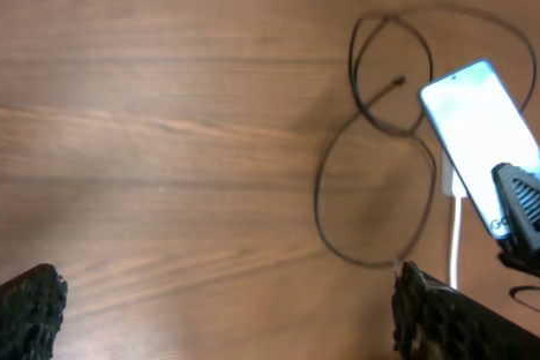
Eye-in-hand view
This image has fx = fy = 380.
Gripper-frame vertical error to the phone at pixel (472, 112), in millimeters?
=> down by 52
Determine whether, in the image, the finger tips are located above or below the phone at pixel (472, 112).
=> Below
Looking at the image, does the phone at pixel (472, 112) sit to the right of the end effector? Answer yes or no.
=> Yes
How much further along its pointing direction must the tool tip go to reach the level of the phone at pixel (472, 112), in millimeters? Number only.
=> 273
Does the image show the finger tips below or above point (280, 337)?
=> Above
